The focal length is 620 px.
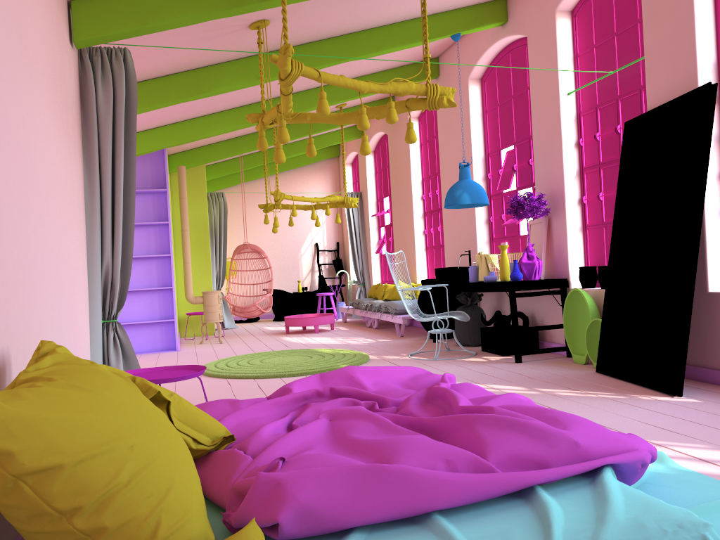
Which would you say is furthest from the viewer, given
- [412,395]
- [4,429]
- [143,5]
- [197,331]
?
[197,331]

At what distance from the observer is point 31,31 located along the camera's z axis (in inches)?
119

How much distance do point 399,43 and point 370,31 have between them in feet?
1.15

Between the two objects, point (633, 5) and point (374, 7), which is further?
point (374, 7)

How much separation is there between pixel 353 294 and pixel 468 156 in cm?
673

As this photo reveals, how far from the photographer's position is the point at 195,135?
27.3 ft

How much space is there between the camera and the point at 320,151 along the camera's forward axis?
49.2 feet

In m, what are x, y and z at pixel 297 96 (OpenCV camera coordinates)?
(-0.88, -2.52, 8.69)

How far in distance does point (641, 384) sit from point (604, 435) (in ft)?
8.87

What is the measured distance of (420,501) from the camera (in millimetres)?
1898

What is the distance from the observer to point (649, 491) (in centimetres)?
266

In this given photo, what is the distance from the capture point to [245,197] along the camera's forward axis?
14671 mm

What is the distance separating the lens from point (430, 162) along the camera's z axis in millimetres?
10364

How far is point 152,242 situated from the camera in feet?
30.0

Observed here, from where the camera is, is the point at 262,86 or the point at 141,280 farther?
the point at 141,280

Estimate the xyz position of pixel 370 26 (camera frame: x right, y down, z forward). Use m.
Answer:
(0.12, -2.73, 6.80)

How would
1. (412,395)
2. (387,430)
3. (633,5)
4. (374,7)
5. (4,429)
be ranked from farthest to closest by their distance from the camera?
1. (374,7)
2. (633,5)
3. (412,395)
4. (387,430)
5. (4,429)

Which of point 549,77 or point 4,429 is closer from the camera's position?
point 4,429

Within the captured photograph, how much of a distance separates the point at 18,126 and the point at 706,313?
15.5 ft

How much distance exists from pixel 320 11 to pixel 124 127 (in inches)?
91.1

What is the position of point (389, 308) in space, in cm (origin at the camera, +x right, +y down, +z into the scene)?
(46, 49, 977)

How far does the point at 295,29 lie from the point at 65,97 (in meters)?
2.88

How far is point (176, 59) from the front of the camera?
5.92m
